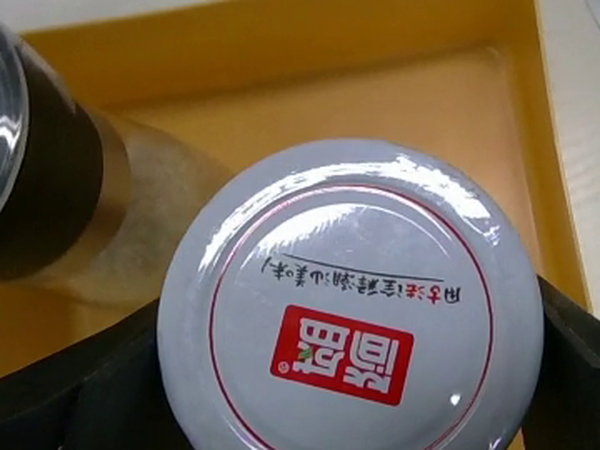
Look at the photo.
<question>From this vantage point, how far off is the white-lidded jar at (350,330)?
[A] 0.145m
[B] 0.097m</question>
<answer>[B]</answer>
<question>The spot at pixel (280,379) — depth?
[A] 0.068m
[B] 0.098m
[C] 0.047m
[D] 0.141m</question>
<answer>[B]</answer>
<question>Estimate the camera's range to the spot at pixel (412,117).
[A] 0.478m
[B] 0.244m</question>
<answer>[B]</answer>
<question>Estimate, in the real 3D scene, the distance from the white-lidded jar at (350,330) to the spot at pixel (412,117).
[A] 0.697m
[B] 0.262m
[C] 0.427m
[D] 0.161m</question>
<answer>[D]</answer>
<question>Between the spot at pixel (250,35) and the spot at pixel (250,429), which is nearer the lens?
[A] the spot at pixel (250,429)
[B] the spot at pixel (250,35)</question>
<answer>[A]</answer>
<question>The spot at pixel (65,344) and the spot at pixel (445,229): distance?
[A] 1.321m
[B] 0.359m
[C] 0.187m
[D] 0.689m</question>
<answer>[C]</answer>
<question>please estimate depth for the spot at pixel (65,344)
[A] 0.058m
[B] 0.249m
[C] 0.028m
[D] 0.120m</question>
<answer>[B]</answer>
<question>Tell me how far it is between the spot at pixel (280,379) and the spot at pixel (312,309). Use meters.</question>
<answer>0.011m.</answer>
